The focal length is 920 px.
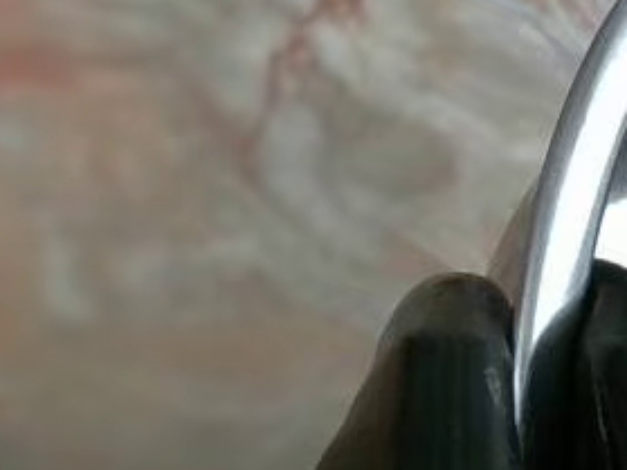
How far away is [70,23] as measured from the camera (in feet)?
0.944

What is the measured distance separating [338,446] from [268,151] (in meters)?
0.228

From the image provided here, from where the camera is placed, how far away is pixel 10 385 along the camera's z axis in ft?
0.642

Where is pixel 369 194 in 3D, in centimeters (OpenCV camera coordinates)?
(1.9, -1.3, 30.5)

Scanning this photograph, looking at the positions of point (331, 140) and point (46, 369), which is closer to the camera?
point (46, 369)

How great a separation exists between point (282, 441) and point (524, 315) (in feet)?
0.488

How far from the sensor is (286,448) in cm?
21.7

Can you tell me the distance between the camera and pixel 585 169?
0.269 ft

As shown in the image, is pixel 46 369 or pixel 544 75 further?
pixel 544 75

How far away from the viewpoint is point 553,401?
0.076 meters

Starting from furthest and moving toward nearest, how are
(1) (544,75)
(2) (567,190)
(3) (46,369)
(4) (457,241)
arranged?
(1) (544,75) > (4) (457,241) > (3) (46,369) > (2) (567,190)

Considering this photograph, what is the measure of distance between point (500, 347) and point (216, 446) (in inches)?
5.74

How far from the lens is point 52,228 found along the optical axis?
23.0 cm

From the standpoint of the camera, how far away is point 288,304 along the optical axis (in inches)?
9.84

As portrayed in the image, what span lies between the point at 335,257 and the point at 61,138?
0.268 ft

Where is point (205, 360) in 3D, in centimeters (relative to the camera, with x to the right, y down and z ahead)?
(-2.5, 3.0, 22.3)

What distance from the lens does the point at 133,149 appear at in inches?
10.33

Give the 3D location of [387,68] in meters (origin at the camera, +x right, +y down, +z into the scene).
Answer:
(0.031, -0.067, 0.372)

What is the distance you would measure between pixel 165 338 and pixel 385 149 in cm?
13.4

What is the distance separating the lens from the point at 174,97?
287 millimetres

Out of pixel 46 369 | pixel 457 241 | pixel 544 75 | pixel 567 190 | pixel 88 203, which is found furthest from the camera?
pixel 544 75
